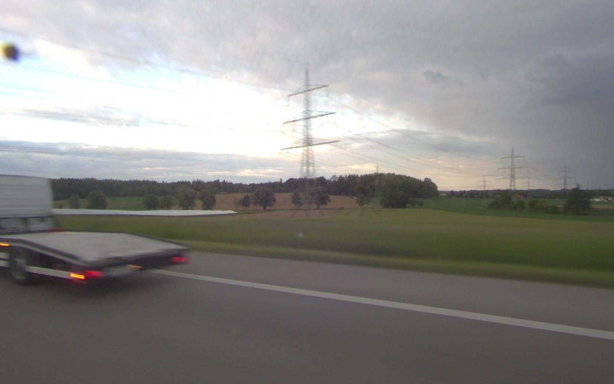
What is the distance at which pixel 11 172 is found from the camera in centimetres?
779

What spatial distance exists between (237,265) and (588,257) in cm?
820

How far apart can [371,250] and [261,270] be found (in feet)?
13.3

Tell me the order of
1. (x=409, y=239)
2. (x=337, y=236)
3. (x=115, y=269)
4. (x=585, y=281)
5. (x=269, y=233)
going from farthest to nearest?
(x=269, y=233) → (x=337, y=236) → (x=409, y=239) → (x=585, y=281) → (x=115, y=269)

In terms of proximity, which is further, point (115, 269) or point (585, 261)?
point (585, 261)

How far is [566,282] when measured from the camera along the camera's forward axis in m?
7.11

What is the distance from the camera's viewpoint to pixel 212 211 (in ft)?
76.3

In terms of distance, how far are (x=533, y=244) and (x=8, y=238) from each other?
12.1 m

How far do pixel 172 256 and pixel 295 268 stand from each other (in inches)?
134

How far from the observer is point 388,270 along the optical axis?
8366 mm

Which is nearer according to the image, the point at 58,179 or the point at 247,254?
the point at 58,179

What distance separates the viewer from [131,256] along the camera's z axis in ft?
17.8

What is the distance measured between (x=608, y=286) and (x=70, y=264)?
9282 millimetres

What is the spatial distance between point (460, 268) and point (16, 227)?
8.97 m

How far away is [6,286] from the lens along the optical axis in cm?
634

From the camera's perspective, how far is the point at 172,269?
5583mm

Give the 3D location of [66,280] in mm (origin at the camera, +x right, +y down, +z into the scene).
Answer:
(-3940, 1392, 5780)

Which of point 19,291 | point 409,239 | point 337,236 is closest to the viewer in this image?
point 19,291

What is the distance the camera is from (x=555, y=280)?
7.21 metres

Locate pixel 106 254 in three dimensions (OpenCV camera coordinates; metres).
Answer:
(-3.06, 0.91, 5.42)

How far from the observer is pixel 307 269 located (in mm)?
8362

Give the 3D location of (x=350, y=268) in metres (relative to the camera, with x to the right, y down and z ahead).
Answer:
(1.01, 1.72, 8.60)

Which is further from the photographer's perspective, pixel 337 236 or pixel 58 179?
pixel 337 236
